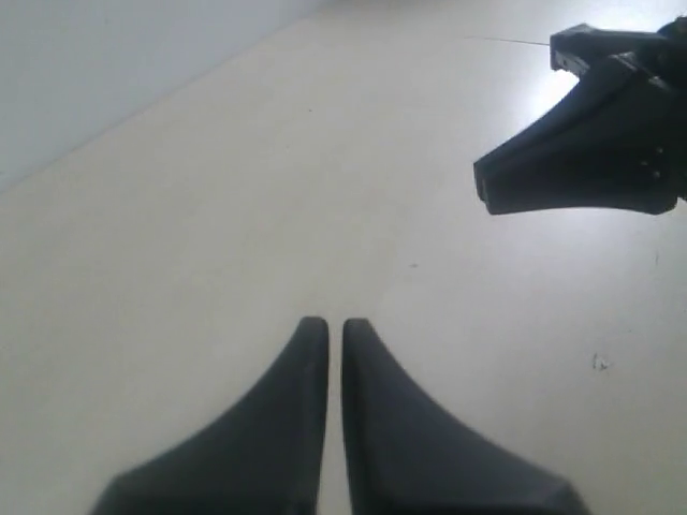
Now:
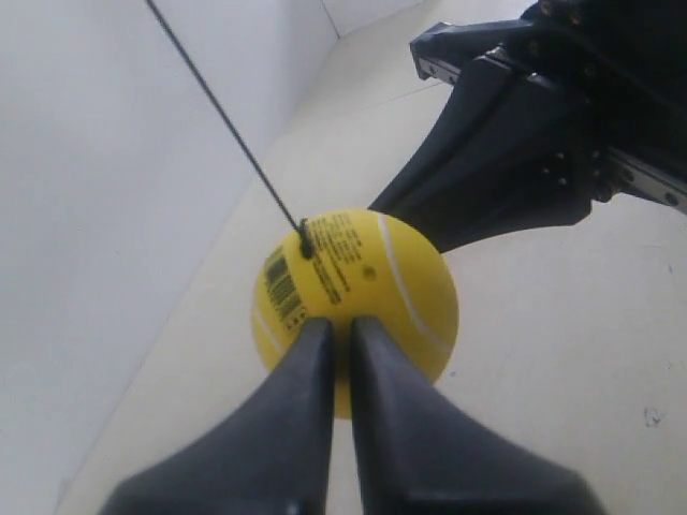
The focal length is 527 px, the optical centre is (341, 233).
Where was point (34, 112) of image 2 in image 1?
out of view
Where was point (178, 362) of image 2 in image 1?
[120, 168]
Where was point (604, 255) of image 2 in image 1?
[599, 220]
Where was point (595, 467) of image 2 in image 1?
[533, 383]
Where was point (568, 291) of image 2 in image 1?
[553, 237]
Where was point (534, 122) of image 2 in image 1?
moved
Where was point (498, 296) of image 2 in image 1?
[482, 220]
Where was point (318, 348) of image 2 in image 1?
on the gripper
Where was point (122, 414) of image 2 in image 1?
[38, 193]
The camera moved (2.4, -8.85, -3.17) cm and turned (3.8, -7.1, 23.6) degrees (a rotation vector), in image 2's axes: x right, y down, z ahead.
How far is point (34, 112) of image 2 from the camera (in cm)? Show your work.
Match in image 1: out of view, so can't triangulate
Estimated depth ~ 51.4 cm
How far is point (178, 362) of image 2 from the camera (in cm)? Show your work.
Match in image 1: (120, 168)
Lens distortion: small
Corrected for the turn = (120, 168) rotated by (-3.8, 7.1, -23.6) degrees = (192, 281)
Disparity in y = 281 - 362 = -81 px
Pixels from centre = 281 - 233 = 48 px
Depth = (focal length * move down - pixels from centre * move ahead) / disparity = (527 * (-8.85) - 48 * (-3.17)) / (-81) = (-4663.95 - (-152.16)) / (-81) = -4511.79 / (-81) = 55.7 cm
